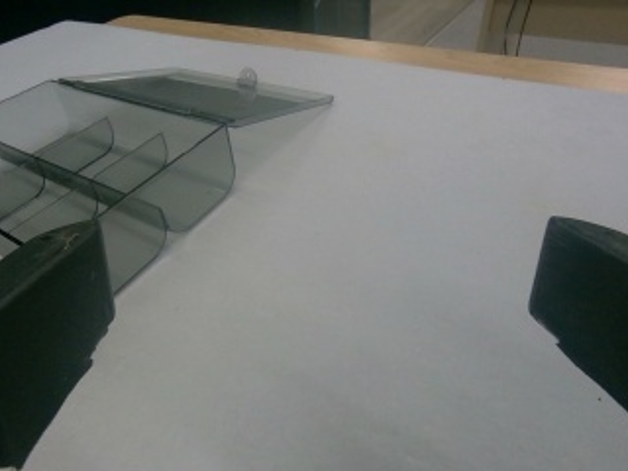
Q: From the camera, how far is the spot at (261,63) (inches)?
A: The spot at (261,63) sits about 16.7 inches away.
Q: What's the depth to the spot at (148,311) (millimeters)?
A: The camera is 203 millimeters from the spot at (148,311).
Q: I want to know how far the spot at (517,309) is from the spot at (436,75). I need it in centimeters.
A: My estimate is 24.9 centimeters.
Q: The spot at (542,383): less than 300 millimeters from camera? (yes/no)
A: Yes.
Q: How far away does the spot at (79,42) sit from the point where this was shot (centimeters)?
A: Approximately 51.9 centimeters.
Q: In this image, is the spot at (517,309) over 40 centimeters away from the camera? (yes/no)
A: No.
